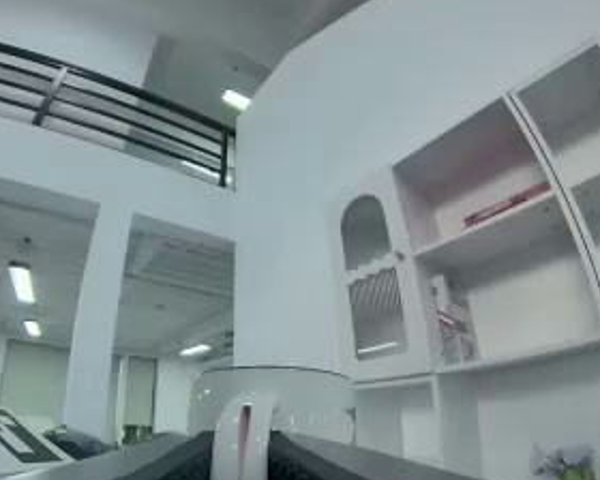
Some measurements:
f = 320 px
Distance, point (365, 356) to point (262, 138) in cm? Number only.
208
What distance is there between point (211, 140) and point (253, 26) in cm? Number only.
150
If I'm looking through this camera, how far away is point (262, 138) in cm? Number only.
257
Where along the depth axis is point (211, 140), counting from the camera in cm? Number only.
301
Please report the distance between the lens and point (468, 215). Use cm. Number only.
105
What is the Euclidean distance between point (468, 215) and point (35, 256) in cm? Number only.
375
